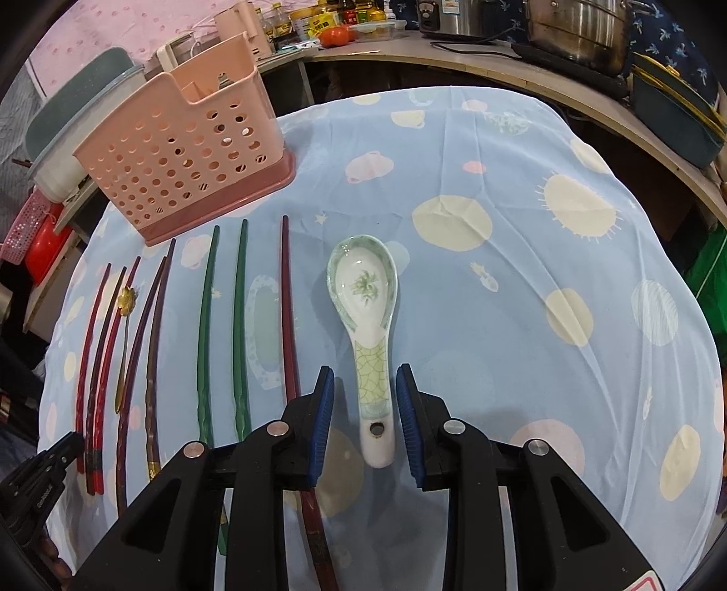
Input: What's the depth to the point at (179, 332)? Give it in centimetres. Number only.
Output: 16.6
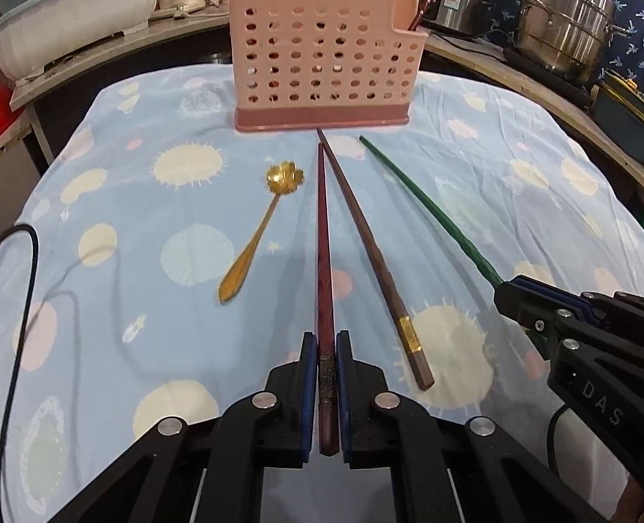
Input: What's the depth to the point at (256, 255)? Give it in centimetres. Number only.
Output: 18.4
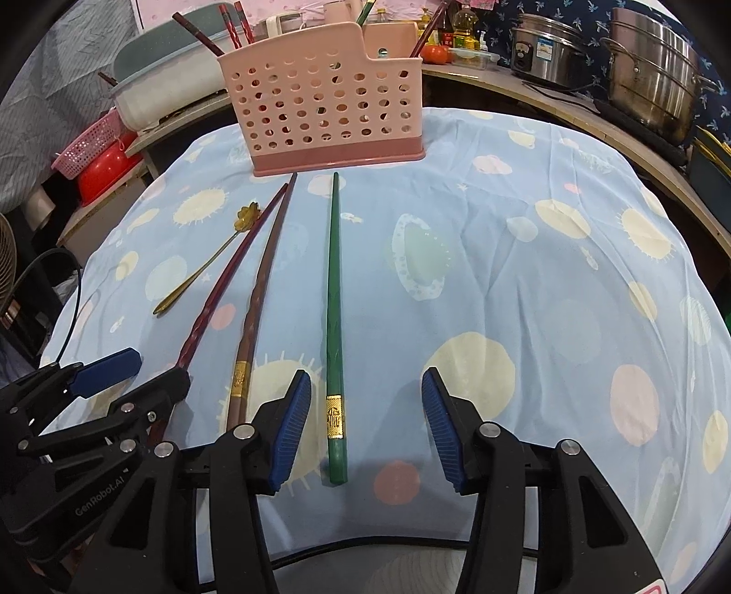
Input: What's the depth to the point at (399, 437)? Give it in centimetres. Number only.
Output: 11.3
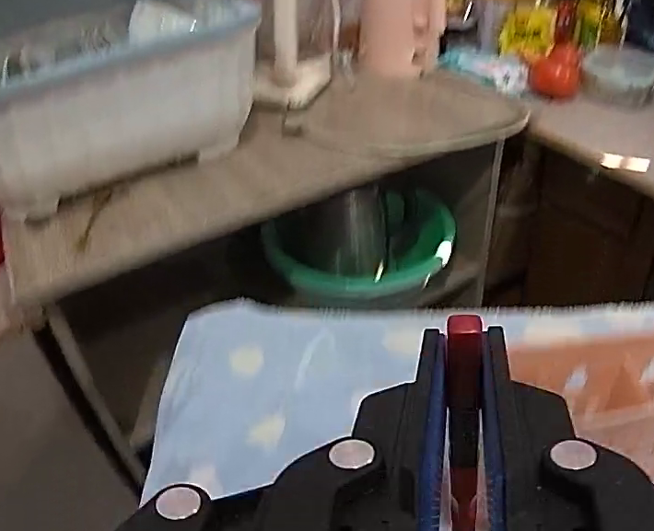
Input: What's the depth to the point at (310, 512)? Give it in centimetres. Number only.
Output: 6.8
